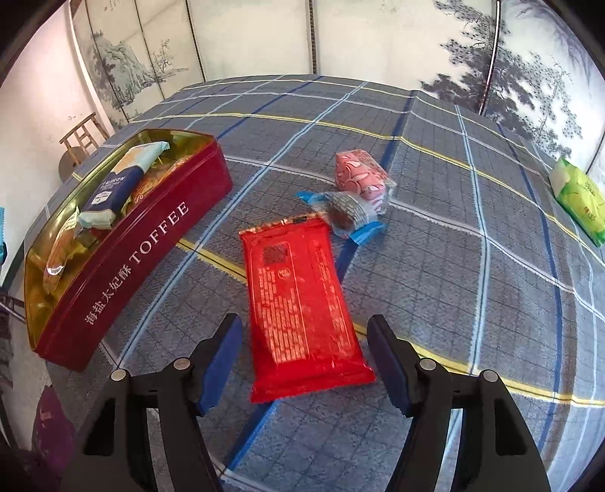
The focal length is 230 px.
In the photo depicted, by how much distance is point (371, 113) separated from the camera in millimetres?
281

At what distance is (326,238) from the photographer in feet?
0.48

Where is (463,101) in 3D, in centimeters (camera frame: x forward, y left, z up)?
(40.3, -42.6, 41.2)

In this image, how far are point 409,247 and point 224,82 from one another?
65.9cm

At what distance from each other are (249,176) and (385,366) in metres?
0.19

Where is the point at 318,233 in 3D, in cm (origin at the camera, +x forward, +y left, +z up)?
(15.0, -0.9, 1.5)

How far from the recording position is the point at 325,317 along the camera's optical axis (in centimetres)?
11.4

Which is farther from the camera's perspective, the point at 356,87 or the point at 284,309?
the point at 356,87

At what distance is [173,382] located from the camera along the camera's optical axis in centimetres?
6.0

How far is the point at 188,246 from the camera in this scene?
6.54 inches

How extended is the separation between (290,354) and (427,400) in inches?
2.58

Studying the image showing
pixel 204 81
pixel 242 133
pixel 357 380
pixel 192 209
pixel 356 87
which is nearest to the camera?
pixel 357 380

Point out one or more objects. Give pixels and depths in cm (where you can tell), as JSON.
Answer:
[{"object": "small blue-edged clear packet", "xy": [346, 216]}, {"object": "pink wrapped snack", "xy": [359, 176], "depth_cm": 15.1}, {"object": "red packet", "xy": [303, 307], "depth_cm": 11.7}, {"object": "green tissue pack", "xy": [579, 199]}, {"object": "tin", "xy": [125, 261], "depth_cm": 12.8}]

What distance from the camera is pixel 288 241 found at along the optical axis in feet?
0.48

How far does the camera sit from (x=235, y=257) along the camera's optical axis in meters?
0.16

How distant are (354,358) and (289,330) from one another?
35 mm

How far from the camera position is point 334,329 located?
0.11 m

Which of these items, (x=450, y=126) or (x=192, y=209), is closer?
(x=192, y=209)
